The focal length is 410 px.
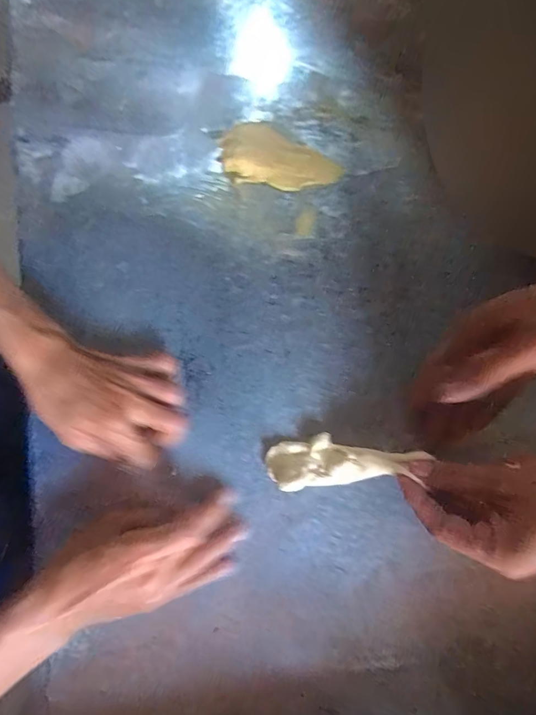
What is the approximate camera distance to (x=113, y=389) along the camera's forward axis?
0.321 metres

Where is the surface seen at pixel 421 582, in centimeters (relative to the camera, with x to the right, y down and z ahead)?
(12.9, 19.1, 33.5)

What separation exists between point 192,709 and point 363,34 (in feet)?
2.273

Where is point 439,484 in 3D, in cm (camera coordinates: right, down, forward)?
(12.9, 9.7, 30.7)

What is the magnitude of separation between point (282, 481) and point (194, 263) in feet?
0.719

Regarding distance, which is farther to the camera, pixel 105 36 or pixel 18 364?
pixel 105 36

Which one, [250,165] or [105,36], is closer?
[250,165]

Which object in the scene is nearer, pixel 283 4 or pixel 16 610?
pixel 16 610

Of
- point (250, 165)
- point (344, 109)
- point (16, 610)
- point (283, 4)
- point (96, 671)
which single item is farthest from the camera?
point (283, 4)

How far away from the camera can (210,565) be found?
0.316 metres

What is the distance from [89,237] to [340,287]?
0.246m

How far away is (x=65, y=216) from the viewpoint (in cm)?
40.5

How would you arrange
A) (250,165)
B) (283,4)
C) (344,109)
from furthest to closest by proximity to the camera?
(283,4) → (344,109) → (250,165)

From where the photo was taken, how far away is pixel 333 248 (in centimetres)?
41.1

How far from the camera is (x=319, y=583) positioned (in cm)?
33.0

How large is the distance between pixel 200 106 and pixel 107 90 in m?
0.103

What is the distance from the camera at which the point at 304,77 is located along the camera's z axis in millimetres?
479

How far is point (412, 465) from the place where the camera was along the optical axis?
0.319m

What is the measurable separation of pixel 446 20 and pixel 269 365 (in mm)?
480

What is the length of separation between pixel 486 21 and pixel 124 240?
0.492 metres

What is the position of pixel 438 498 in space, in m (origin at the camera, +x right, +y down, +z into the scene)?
(0.127, 0.107, 0.305)

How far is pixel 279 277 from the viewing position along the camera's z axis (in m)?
0.398

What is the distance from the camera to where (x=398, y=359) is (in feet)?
1.263
